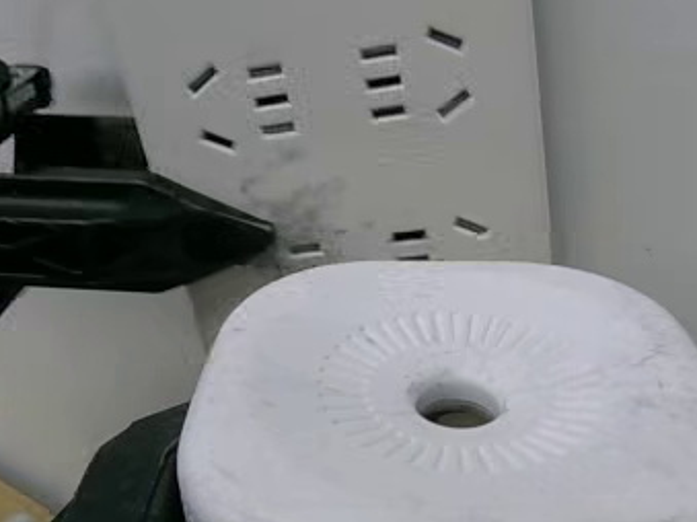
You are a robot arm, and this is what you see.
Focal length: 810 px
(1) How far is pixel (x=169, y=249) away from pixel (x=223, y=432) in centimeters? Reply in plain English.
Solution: Pixel (x=169, y=249) and pixel (x=223, y=432) are 10.9 cm apart.
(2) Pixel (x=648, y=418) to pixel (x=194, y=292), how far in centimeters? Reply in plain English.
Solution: Measured in 3D, the distance from pixel (x=648, y=418) to pixel (x=194, y=292) is 14.3 cm.
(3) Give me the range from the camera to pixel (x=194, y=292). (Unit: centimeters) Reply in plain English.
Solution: The camera sees pixel (x=194, y=292) at a depth of 20.2 cm.
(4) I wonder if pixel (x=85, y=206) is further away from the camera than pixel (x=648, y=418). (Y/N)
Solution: Y
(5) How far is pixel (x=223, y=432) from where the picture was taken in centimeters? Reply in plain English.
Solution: The image puts pixel (x=223, y=432) at a depth of 7.4 cm.
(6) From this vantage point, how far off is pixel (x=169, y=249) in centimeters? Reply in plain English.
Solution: The camera sees pixel (x=169, y=249) at a depth of 17.7 cm.
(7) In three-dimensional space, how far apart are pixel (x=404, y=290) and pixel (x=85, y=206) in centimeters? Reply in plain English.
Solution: Measured point to point, pixel (x=404, y=290) and pixel (x=85, y=206) are 9.6 cm apart.
